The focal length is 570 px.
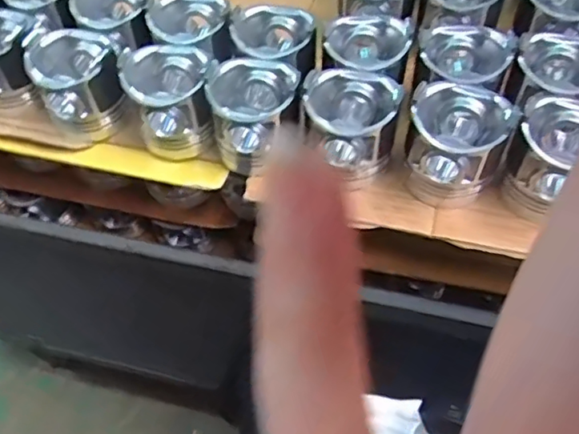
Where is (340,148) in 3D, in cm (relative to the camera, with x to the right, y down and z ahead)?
(4.5, -6.0, 50.8)

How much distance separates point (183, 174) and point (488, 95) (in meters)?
0.289

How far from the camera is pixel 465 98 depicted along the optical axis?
50.3 centimetres

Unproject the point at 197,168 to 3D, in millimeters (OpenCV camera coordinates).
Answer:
(-92, -48, 573)

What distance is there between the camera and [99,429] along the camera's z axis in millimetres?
1210

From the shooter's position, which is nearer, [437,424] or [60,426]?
[437,424]

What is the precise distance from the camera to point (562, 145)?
51.2cm

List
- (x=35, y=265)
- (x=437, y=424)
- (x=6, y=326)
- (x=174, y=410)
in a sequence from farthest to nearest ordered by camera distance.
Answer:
(x=174, y=410), (x=6, y=326), (x=35, y=265), (x=437, y=424)

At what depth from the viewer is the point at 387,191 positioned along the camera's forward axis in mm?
532

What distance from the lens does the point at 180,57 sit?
54.6cm

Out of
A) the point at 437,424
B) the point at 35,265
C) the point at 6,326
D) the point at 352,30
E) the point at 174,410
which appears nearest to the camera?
the point at 437,424

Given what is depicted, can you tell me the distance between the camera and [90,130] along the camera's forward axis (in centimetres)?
59.3

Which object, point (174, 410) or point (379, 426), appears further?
point (174, 410)

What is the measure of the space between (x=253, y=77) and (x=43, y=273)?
456 mm

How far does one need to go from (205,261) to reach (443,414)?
29.1 cm

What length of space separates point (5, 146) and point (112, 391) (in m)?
0.792

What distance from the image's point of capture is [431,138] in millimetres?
469

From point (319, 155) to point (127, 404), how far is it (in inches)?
36.39

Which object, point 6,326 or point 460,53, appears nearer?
point 460,53

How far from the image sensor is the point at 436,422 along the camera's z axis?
51.8 cm

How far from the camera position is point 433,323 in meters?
0.604

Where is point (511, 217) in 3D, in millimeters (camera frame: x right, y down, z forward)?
(195, 1, 511)

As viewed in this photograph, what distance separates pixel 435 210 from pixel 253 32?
0.882 ft
